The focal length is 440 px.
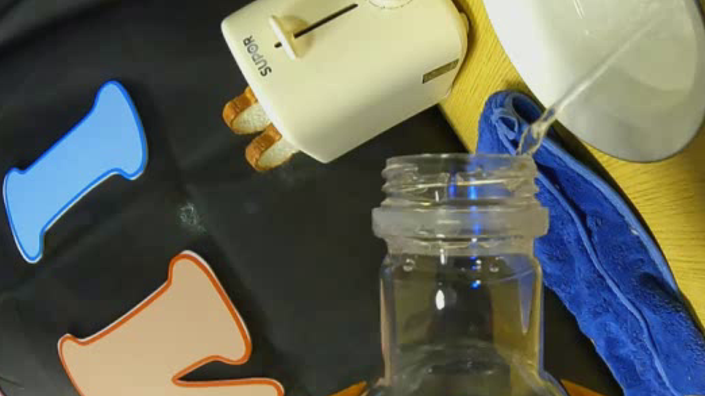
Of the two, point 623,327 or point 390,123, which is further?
point 390,123

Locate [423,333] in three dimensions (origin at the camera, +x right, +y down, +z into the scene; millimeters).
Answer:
(14, 34, 89)

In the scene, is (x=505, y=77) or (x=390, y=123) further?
(x=390, y=123)

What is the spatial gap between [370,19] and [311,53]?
1.84 inches

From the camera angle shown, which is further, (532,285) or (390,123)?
(390,123)

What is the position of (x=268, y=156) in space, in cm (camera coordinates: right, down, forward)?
(-7.4, -4.1, 36.9)

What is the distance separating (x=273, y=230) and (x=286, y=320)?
106 mm

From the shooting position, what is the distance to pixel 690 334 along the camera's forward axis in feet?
0.690

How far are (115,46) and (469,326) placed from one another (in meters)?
0.616

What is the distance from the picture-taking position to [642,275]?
0.232 metres

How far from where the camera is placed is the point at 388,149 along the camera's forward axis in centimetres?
45.9

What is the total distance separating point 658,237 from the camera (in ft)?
0.699

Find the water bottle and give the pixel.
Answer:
[463,366]

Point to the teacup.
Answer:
(594, 27)

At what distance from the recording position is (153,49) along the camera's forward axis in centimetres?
49.3

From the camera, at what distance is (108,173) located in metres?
0.477

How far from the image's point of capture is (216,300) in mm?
431

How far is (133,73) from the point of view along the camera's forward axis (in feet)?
1.614

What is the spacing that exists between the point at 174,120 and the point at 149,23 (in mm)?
181
